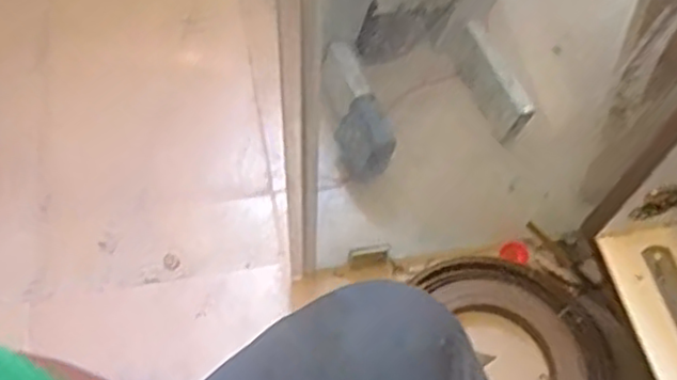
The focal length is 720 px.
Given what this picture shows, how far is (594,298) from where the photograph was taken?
84.6 centimetres

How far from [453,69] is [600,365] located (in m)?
0.425

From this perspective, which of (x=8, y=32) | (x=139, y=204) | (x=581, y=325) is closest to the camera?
(x=581, y=325)

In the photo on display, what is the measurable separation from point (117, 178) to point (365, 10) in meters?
0.396

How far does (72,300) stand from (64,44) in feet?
1.398

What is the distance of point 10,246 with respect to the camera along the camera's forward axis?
2.895 feet

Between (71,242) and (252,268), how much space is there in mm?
238

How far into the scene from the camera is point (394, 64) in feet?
3.345

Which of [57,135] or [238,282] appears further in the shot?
[57,135]

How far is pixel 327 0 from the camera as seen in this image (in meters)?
0.849

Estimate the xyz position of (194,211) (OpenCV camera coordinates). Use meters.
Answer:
(-0.184, 0.027, 0.909)

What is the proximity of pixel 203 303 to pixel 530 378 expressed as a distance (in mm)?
363

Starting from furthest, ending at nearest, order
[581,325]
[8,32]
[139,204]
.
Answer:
[8,32] > [139,204] > [581,325]

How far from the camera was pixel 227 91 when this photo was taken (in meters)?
1.014

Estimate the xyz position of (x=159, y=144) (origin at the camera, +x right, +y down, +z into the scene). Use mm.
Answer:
(-249, -63, 977)

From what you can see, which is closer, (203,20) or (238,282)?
(238,282)

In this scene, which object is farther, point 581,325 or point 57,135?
point 57,135

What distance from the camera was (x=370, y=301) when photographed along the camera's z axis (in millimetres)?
504

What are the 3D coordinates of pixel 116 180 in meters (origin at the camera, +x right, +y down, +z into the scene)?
(-0.300, -0.012, 0.945)

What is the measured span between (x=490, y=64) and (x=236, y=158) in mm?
350

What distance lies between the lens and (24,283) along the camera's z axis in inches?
33.70

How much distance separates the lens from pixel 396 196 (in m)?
0.940

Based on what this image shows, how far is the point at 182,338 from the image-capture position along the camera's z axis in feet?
2.719
